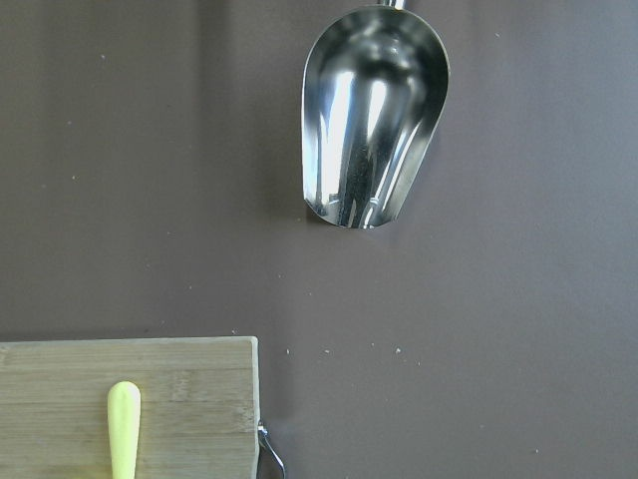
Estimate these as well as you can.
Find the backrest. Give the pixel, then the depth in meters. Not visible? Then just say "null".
null

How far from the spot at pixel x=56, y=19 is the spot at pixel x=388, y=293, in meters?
0.335

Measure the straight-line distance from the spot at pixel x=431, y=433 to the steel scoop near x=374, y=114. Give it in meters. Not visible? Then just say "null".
0.234

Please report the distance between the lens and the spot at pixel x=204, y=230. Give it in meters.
0.349

